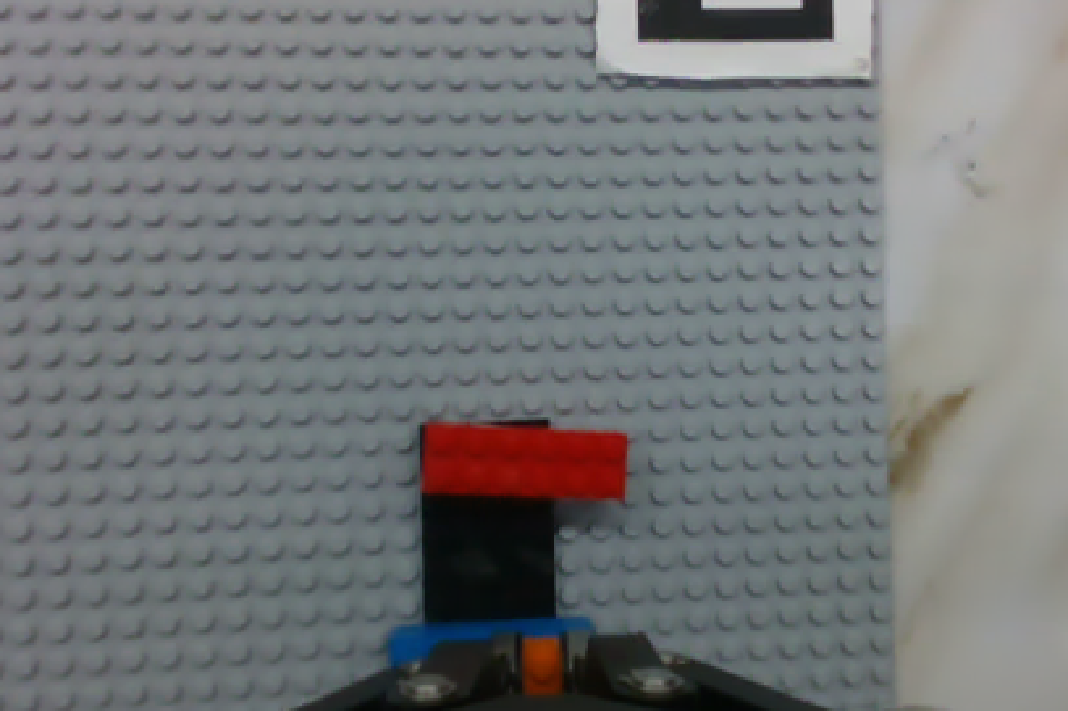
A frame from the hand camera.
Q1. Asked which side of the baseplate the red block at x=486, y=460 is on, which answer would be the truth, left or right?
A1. Right.

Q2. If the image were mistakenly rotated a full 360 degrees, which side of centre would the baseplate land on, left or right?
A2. Left.

